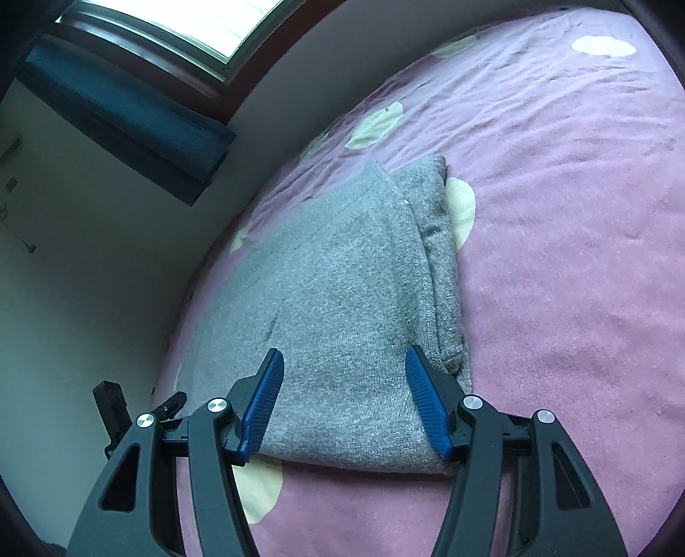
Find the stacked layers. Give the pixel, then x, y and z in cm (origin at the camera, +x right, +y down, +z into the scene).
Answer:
[441,274], at (4.9, -0.5, 12.9)

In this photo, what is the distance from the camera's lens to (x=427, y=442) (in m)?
0.086

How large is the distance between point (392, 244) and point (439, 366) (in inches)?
3.29

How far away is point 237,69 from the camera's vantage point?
19.51 inches

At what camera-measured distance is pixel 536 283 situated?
0.099m

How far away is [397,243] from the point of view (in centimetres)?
15.7

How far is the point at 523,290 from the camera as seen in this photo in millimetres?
102

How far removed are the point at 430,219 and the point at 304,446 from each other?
0.153 m

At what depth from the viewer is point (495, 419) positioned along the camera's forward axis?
0.216ft

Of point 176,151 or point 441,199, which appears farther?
point 176,151

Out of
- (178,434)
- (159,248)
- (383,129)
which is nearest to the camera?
(178,434)

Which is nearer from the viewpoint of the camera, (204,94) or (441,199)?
(441,199)

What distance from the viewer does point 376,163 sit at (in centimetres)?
26.3

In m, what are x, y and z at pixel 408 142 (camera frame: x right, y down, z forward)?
(0.069, -0.159, 0.259)

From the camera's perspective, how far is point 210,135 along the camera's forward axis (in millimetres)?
577

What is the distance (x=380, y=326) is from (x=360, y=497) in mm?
94

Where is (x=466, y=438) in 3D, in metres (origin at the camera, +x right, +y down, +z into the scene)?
(0.036, 0.046, 0.063)

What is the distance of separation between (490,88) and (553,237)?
0.739 feet
